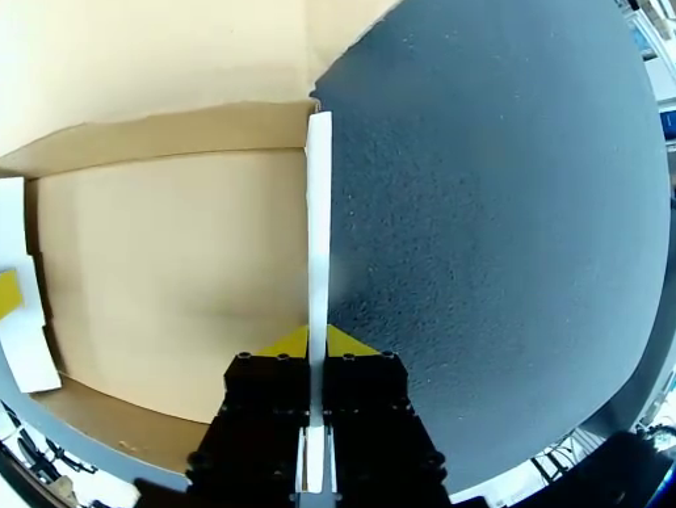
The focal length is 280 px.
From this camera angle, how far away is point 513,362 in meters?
0.14

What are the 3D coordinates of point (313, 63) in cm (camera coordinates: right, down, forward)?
(-0.9, -8.1, 9.7)

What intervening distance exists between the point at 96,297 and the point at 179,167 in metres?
0.08

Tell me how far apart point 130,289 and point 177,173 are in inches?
2.30

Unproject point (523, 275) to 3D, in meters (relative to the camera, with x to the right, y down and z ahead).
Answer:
(0.100, 0.013, 0.125)

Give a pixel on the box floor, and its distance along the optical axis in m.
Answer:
(160, 272), 0.101 m

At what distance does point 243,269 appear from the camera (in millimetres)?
105

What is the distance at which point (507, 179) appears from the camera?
115 mm

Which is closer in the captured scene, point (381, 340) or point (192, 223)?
point (192, 223)

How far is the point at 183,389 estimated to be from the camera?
0.11 metres

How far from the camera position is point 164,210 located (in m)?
0.10

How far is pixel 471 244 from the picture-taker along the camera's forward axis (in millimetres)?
118

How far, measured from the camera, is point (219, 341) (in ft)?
0.36

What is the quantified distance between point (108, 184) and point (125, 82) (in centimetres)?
4.9

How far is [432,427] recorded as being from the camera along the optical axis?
13.6cm

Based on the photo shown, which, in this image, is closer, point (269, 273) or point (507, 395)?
point (269, 273)

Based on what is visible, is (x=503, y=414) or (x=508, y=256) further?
(x=503, y=414)

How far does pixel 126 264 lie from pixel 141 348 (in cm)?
4.3
